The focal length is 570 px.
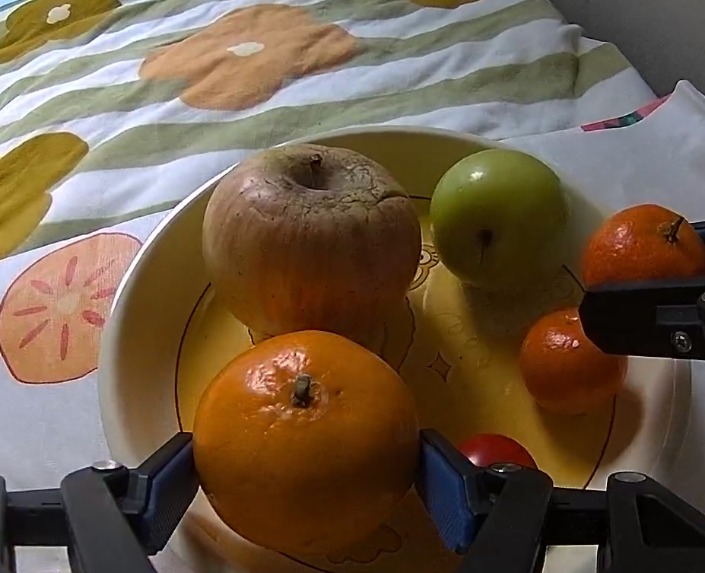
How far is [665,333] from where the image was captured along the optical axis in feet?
0.367

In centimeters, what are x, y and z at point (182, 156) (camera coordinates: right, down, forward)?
(-18.0, -14.1, 57.9)

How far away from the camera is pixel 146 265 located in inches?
7.96

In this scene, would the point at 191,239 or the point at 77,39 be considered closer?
the point at 191,239

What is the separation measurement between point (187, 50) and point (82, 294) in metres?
0.608

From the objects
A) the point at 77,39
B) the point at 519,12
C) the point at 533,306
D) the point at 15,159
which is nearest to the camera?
the point at 533,306

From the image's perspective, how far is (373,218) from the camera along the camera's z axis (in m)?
0.168

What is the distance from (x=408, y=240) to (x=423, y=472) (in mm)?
75

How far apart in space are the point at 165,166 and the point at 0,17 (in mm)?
749

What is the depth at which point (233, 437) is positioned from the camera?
0.125 meters

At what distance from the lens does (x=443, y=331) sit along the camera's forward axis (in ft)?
0.697

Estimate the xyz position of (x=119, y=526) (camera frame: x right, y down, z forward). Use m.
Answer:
(-0.036, 0.038, 0.078)

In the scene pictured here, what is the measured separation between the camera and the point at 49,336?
0.736ft

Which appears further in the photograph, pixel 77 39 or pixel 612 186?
pixel 77 39

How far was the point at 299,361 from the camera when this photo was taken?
135 mm

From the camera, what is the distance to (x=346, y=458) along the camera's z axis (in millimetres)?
122

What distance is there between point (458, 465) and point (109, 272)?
0.639ft

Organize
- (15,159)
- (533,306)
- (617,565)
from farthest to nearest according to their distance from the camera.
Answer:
(15,159) → (533,306) → (617,565)

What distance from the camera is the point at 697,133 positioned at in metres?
0.272

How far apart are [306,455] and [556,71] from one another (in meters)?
0.651

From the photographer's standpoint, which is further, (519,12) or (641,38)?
(641,38)

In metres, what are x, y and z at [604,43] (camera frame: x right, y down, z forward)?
(0.339, -0.324, 0.655)

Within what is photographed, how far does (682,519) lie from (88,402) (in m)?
0.204
